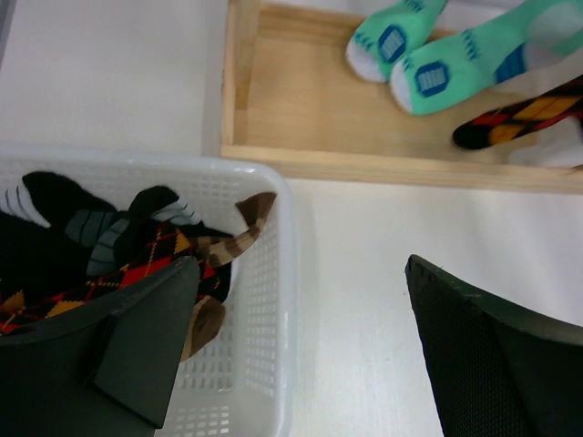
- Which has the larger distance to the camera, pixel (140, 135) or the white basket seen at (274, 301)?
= pixel (140, 135)
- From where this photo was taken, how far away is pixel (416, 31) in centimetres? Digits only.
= 49.6
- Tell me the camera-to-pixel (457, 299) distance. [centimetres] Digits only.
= 9.8
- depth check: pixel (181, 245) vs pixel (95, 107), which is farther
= pixel (95, 107)
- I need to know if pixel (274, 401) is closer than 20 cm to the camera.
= No.
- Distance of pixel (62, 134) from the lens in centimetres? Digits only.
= 42.4
